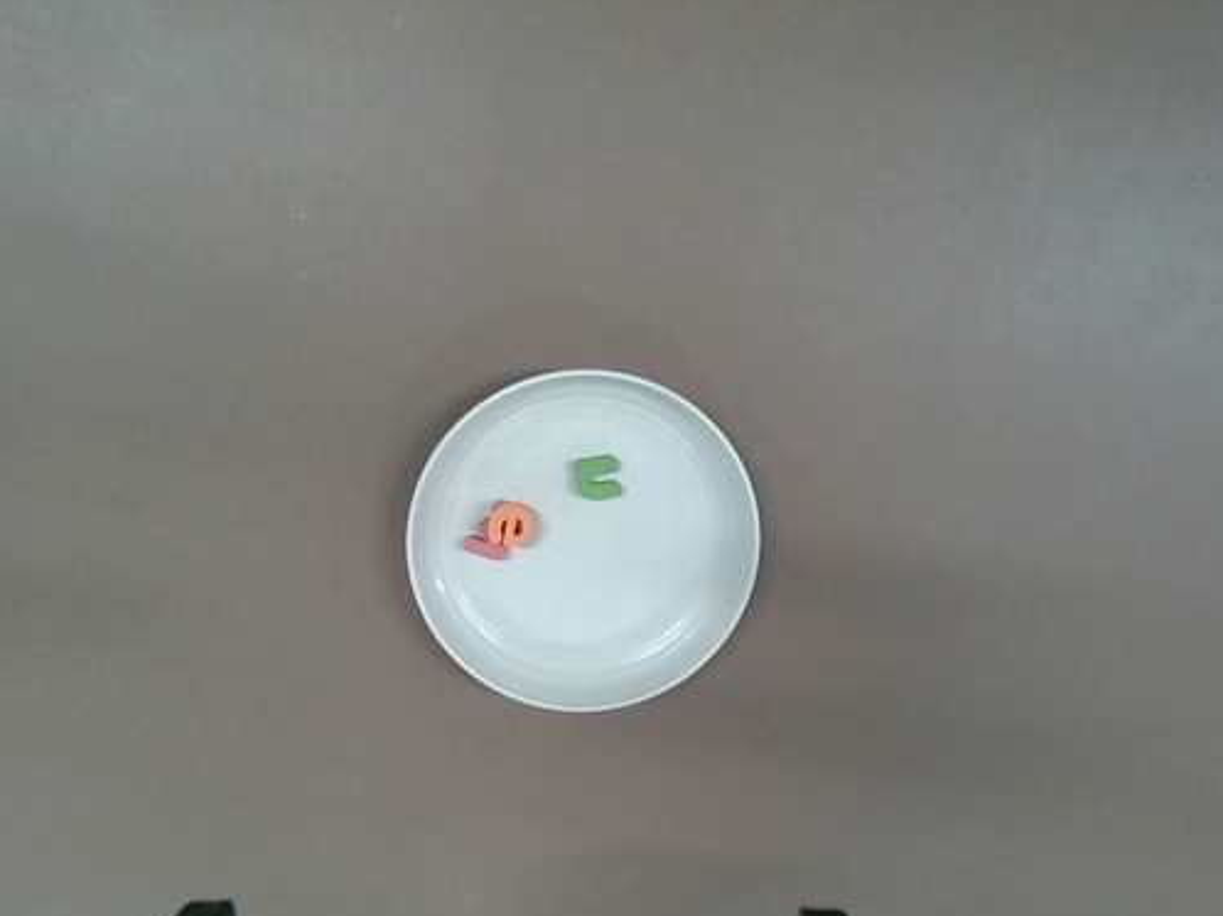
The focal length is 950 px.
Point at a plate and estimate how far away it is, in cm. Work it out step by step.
Pixel: (644, 629)
Edge pixels: (460, 663), (705, 418)
Apparent size = √((705 - 460)² + (663 - 418)²) = 346 px
Real size ≈ 19.8 cm
Depth = focal length · real size / apparent size = 950 · 19.8 / 346 = 54.4 cm
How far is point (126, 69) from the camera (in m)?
0.470
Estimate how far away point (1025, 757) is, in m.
0.617
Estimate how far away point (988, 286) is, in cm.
52.5
